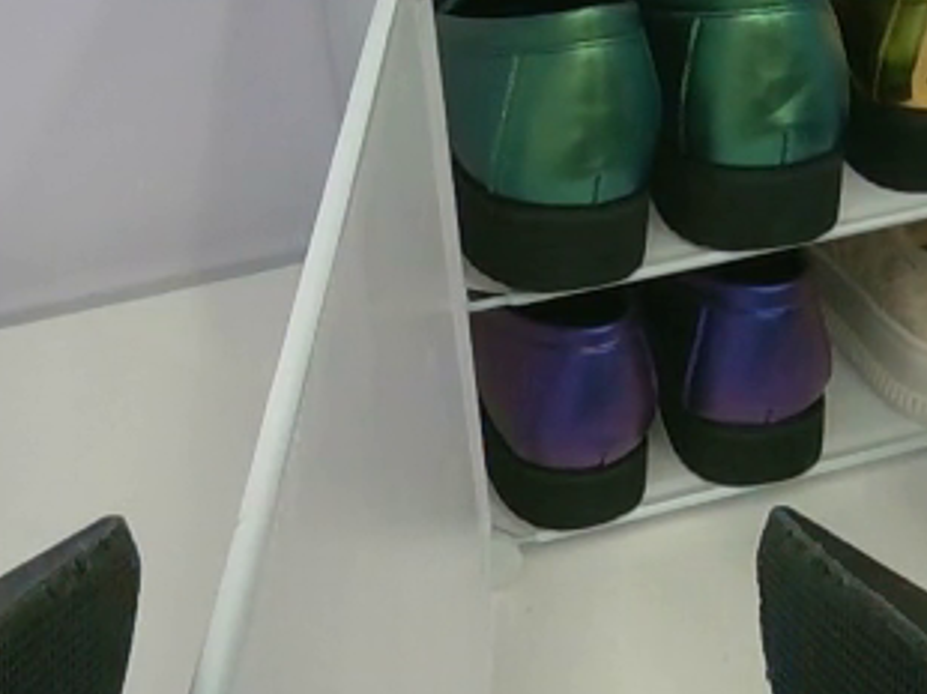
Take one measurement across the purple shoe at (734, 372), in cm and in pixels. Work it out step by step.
Physical size ≈ 7.5 cm
Opposite edges: (666, 382), (829, 359)
Size in the image = sqrt((829 - 666)^2 + (382 - 359)^2) = 165 px
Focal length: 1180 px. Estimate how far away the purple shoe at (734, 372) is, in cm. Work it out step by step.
Depth = focal length * physical size / size in the image = 1180 * 7.5 / 165 = 53.6 cm
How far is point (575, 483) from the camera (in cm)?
53.3
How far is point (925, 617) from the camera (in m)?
0.11
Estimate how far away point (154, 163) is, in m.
0.70
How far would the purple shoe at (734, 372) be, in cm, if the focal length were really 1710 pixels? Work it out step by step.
Depth = focal length * physical size / size in the image = 1710 * 7.5 / 165 = 77.7 cm
